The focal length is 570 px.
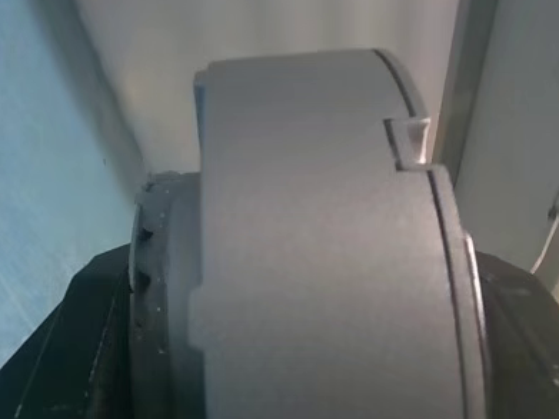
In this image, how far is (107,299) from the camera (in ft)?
0.238

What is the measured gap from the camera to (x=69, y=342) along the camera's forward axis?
2.64 inches

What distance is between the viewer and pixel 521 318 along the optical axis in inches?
2.89

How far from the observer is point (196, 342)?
0.203 feet

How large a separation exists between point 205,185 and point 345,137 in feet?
0.066

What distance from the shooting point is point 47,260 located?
358 mm

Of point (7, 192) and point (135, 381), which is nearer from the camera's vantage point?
point (135, 381)

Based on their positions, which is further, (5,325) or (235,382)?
(5,325)

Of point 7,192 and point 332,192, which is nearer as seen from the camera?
point 332,192

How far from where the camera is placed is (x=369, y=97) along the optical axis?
0.263 feet

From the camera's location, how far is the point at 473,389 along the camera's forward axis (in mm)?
66

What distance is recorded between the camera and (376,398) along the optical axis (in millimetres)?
64

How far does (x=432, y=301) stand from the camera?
0.068 metres

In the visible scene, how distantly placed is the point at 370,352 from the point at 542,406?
0.067ft

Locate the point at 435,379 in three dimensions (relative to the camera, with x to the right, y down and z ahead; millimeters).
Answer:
(18, 19, 65)

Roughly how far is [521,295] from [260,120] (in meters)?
0.042

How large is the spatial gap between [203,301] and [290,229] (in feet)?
0.044

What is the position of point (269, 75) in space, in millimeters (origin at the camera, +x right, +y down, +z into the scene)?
(-2, -20, 83)

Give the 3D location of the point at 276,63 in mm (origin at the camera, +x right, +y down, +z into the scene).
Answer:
(-1, -22, 86)

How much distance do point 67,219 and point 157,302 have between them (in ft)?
1.259

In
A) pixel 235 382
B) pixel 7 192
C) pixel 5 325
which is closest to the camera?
pixel 235 382

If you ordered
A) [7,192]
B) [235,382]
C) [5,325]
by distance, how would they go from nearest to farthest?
[235,382]
[5,325]
[7,192]

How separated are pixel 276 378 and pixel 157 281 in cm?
2.1
